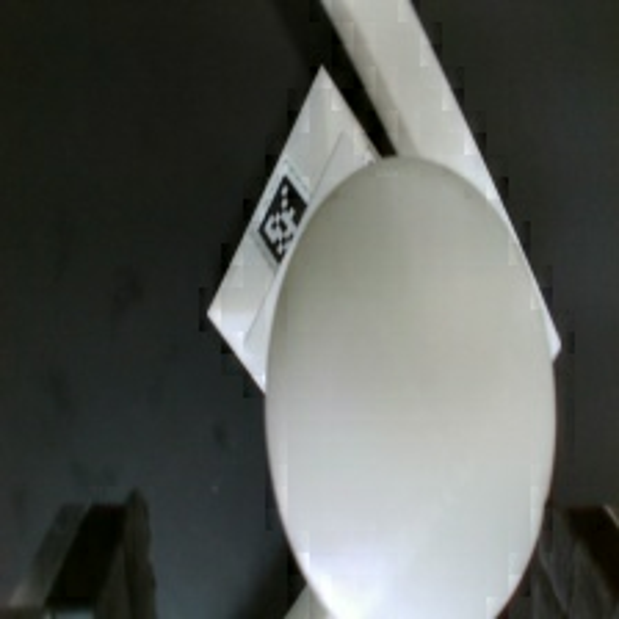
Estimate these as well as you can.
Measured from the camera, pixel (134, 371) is 21.3 cm away.
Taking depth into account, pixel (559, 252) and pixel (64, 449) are 25.4 cm apart.
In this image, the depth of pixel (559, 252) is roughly 22.7 cm.
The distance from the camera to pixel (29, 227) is 20.4 cm.
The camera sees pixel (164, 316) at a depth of 21.2 cm.
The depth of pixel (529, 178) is 22.3 cm.
